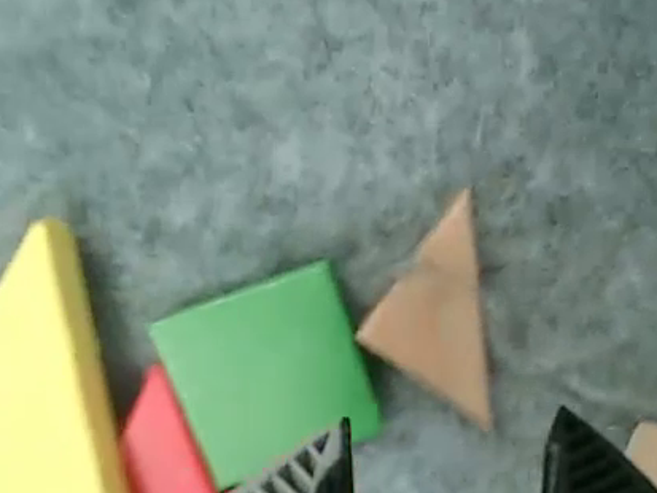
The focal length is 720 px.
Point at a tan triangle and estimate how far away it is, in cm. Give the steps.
Location: (436, 322)
Edge pixels: (363, 319), (480, 309)
Apparent span = sqrt((480 - 363)^2 + (319 - 309)^2) = 117 px
Real span ≈ 2.5 cm
Distance from the camera = focal length * real span / apparent span = 720 * 2.5 / 117 = 15.4 cm
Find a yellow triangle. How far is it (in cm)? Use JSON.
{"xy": [15, 449], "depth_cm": 13.3}
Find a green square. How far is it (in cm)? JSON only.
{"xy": [266, 369], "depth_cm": 14.0}
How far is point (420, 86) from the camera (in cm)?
14.0
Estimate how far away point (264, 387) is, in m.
0.141
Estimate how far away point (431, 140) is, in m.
0.142
